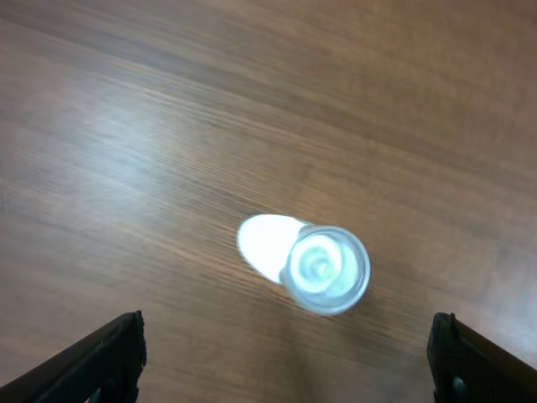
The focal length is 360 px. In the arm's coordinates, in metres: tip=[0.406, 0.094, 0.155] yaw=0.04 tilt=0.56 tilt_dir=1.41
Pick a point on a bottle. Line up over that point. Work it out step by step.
Bottle: at (309, 256)
Where the gripper would land: (258, 269)
Error right in the picture: about 0.015 m
Error up in the picture: about 0.017 m
Picture right, in the arm's axes = (cos(yaw), sin(yaw)) = (cos(0.04), sin(0.04)) = (0.999, 0.040)
Picture up, in the arm's axes = (-sin(yaw), cos(yaw)) = (-0.040, 0.999)
Move = error right * picture right + error up * picture up = 0.015 * (0.999, 0.040) + 0.017 * (-0.040, 0.999) = (0.014, 0.018) m
Target = tip + move = (0.406, 0.094) + (0.014, 0.018) = (0.420, 0.112) m
Distance to move = sqrt(0.014^2 + 0.018^2) = 0.023 m
Lined up before moving (within 0.02 m)? 0.023 >= 0.02, so no
